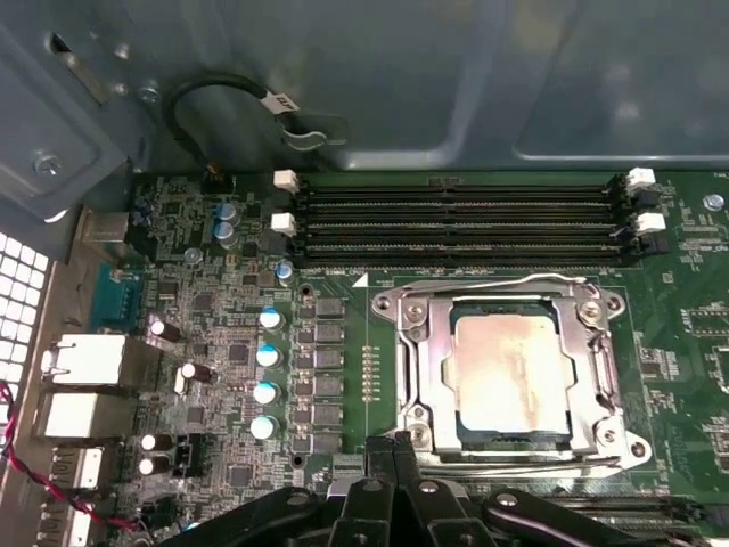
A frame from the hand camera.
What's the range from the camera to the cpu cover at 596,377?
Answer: 16.9 cm
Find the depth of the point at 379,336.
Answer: 18.2 cm
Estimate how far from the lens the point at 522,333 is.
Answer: 17.3 cm
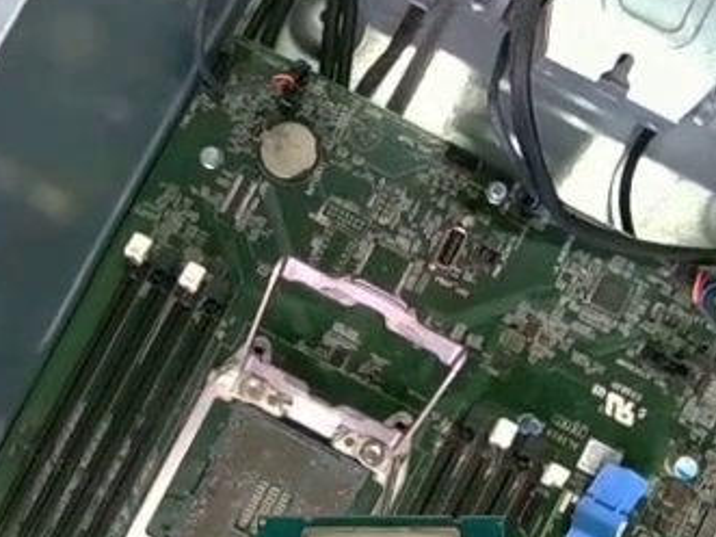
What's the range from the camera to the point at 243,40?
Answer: 30.7 cm
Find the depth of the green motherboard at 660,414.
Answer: 29.8 cm
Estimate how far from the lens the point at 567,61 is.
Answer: 22.5 cm
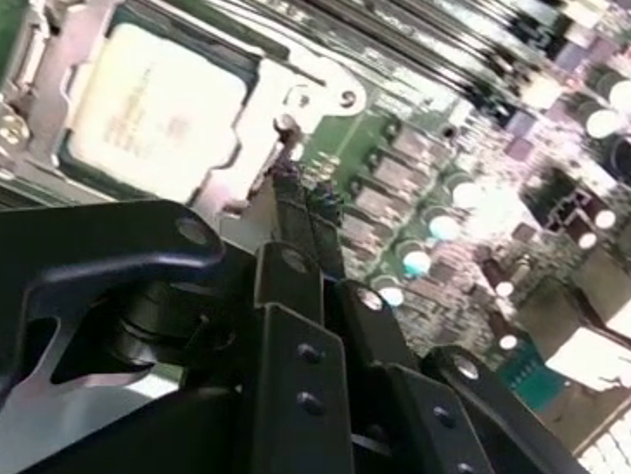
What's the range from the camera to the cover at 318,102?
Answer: 19.4 cm
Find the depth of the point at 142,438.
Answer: 7.3 cm
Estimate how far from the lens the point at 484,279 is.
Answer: 23.3 cm
